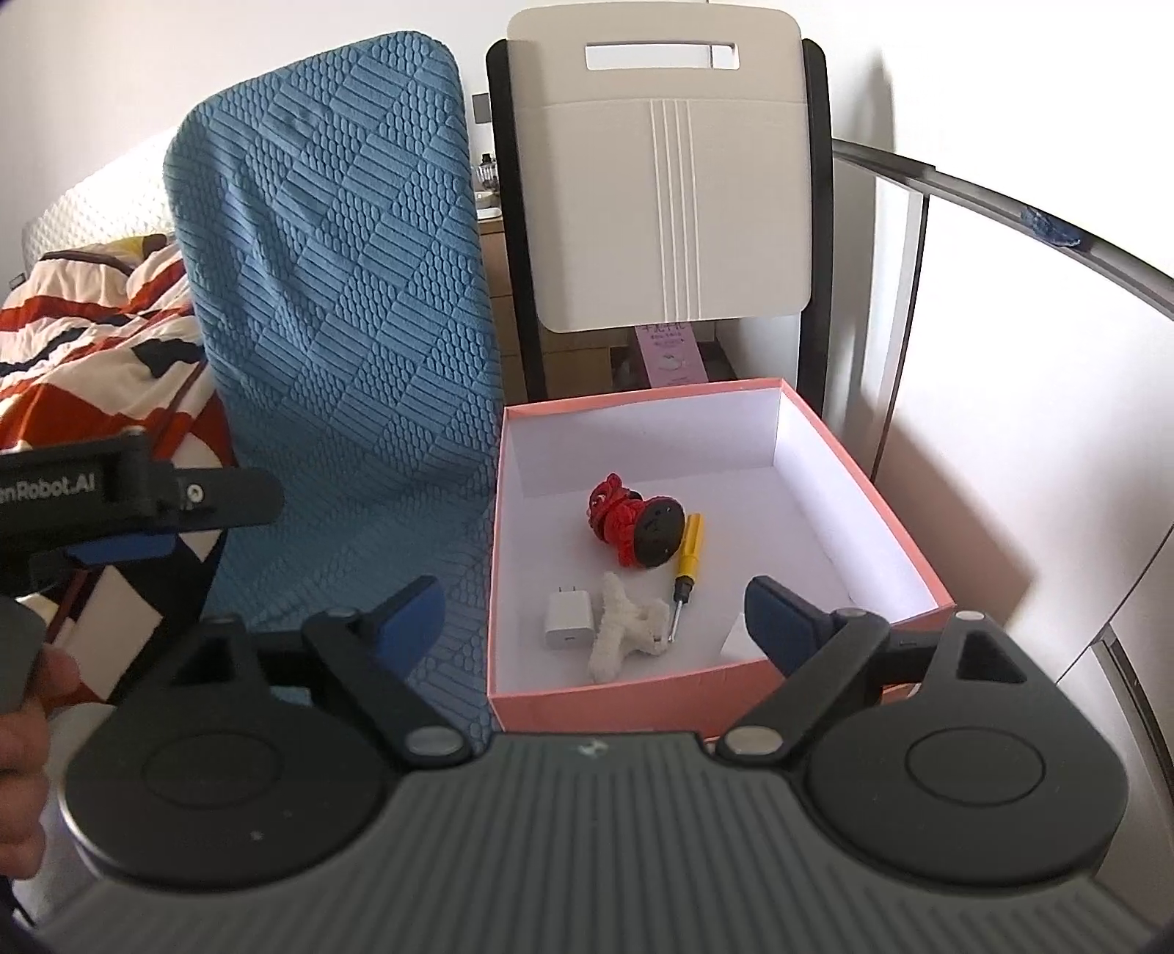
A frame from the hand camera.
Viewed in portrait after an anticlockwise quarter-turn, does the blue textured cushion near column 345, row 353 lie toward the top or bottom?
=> bottom
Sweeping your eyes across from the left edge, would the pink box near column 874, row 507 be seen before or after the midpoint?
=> after
